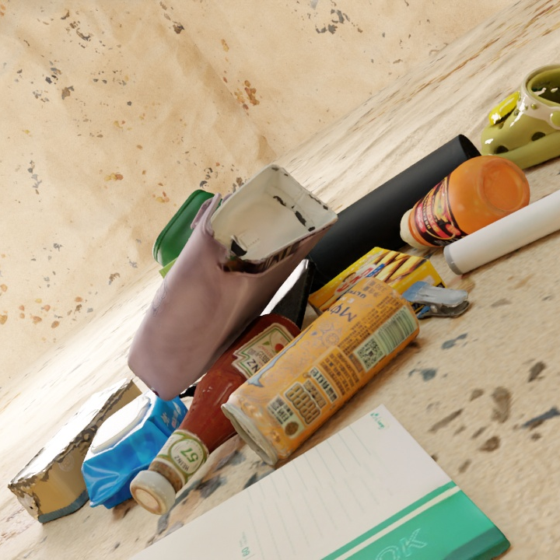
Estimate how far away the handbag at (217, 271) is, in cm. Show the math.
Edges: (295, 179), (137, 376)
Actual span ≈ 23.3 cm
Apparent span = √((295 - 137)² + (376 - 179)²) = 253 px
Focal length ≈ 710 px
Depth = focal length · actual span / apparent span = 710 · 23.3 / 253 = 65.4 cm
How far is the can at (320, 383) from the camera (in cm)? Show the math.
Edges: (245, 441), (400, 295)
Actual span ≈ 15.1 cm
Apparent span = √((400 - 245)² + (441 - 295)²) = 213 px
Depth = focal length · actual span / apparent span = 710 · 15.1 / 213 = 50.3 cm
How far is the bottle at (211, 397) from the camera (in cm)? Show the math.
Edges: (279, 315), (147, 510)
Actual span ≈ 19.3 cm
Apparent span = √((279 - 147)² + (510 - 315)²) = 235 px
Depth = focal length · actual span / apparent span = 710 · 19.3 / 235 = 58.3 cm
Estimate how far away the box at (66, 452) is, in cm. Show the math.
Edges: (141, 391), (26, 511)
Actual span ≈ 18.3 cm
Apparent span = √((141 - 26)² + (511 - 391)²) = 166 px
Depth = focal length · actual span / apparent span = 710 · 18.3 / 166 = 78.3 cm
